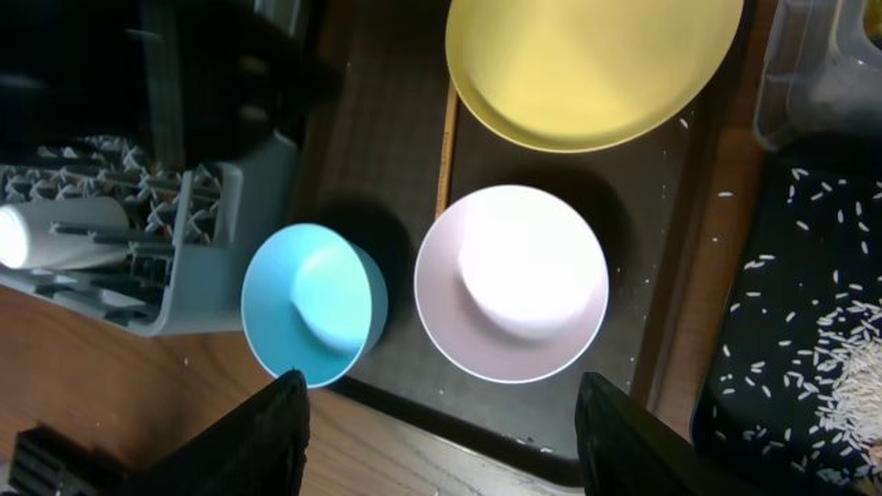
which object is closer to the fingertips, the white bowl at (510, 280) or the chopstick at (445, 172)? just the name please.
Answer: The white bowl.
Measured from the camera's view, what's the offset of the chopstick at (445, 172) from the yellow plate at (576, 70) in left/right, up/down and forward/back?
Answer: 0.089 m to the left, 0.065 m down, 0.035 m forward.
